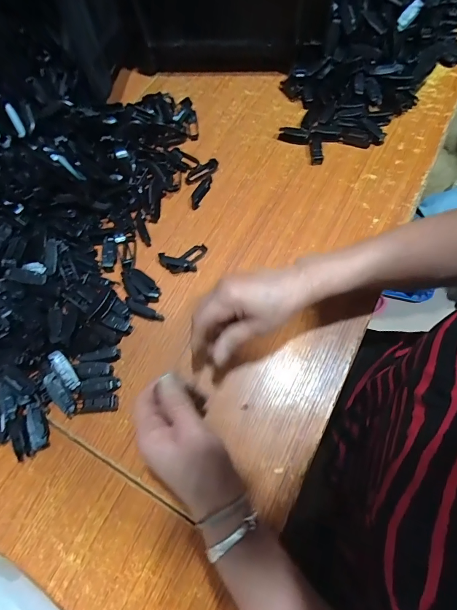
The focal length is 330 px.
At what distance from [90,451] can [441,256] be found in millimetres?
418

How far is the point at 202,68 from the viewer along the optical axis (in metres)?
0.59

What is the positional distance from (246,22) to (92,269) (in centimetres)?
45.0

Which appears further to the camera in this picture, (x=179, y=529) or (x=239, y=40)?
(x=239, y=40)

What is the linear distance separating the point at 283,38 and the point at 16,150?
0.44m

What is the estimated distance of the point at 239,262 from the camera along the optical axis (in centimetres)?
44.2

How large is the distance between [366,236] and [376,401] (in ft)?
0.71

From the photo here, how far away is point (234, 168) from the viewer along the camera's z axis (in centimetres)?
50.1

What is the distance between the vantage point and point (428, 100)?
0.51 m

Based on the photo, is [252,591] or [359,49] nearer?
[252,591]

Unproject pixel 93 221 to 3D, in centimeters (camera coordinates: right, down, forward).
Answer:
(-19.5, -12.0, 47.2)

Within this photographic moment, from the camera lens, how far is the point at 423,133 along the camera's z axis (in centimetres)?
49.0

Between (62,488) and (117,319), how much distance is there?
19.2cm

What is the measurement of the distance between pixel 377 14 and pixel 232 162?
0.30 metres

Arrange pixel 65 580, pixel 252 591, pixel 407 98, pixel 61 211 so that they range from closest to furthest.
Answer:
pixel 252 591
pixel 65 580
pixel 61 211
pixel 407 98

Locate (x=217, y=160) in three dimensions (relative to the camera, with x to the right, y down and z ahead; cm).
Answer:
(-1.7, -22.3, 50.7)

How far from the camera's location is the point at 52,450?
36.6 centimetres

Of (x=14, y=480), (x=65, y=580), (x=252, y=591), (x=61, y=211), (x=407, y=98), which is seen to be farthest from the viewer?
(x=407, y=98)

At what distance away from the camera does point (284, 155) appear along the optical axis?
505mm

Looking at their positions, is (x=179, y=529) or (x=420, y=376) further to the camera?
(x=179, y=529)

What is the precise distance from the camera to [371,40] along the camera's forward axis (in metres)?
0.48

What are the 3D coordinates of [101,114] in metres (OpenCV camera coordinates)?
(-0.176, -0.264, 0.454)

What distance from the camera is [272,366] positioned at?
38.1 cm
